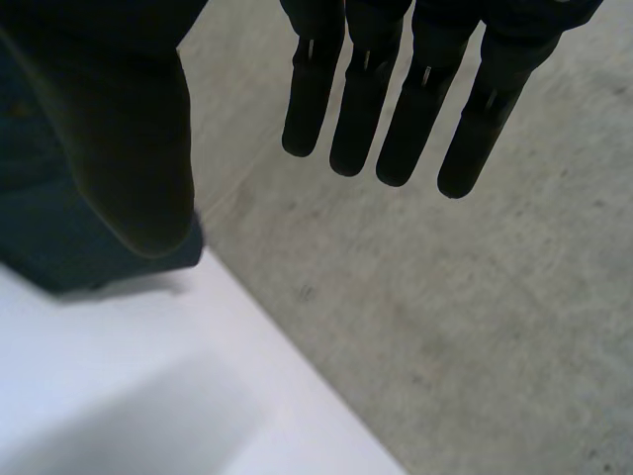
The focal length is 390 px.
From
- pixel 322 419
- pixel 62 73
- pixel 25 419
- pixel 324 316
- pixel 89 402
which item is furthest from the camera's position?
pixel 324 316

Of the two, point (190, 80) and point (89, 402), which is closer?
point (89, 402)

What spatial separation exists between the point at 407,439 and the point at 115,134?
0.607 m

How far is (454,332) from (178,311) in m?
0.369

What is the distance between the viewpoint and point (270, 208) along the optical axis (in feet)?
2.036

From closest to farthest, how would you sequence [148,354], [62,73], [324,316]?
1. [62,73]
2. [148,354]
3. [324,316]

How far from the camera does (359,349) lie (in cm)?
57.9

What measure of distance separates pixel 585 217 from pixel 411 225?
221mm

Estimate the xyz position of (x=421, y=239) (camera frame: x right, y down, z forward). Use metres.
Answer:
(0.156, 0.008, 0.559)

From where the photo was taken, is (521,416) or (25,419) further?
(521,416)

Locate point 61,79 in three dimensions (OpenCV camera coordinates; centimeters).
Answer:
(-4.0, -2.4, 6.1)

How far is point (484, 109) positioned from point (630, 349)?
536 millimetres

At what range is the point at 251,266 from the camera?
0.628 m

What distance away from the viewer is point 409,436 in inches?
21.99

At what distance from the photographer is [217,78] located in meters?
0.649

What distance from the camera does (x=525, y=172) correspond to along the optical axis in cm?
52.5

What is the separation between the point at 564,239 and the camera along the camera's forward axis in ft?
1.677

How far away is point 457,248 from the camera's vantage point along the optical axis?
54.6cm

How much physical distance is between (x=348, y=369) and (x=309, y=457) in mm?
185

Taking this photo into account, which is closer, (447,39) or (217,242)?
(447,39)

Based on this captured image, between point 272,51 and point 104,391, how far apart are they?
53.8 centimetres

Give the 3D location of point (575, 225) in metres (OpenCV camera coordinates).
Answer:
(0.345, -0.012, 0.508)

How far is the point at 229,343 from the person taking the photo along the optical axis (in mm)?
466
